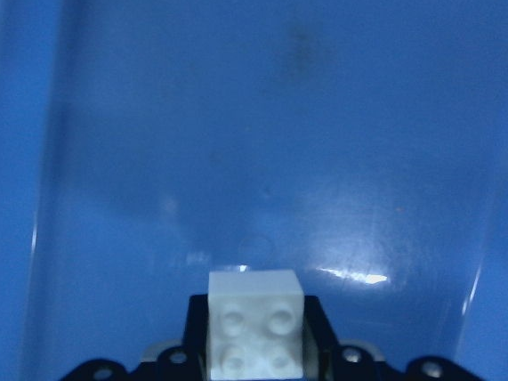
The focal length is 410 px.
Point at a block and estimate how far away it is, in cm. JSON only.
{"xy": [255, 305], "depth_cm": 13.2}
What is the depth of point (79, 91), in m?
0.196
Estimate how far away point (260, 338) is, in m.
0.131
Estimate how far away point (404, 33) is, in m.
0.191
